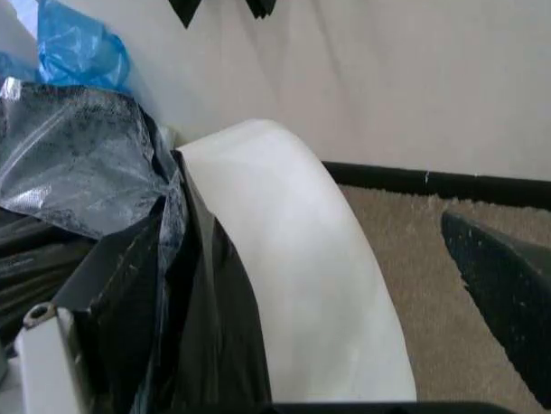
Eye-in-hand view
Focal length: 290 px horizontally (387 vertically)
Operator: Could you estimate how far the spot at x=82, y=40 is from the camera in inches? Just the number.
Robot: 25
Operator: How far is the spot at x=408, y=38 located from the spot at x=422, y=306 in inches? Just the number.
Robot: 13
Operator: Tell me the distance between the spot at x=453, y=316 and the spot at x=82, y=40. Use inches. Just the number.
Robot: 33
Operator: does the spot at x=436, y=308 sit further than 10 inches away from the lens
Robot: yes
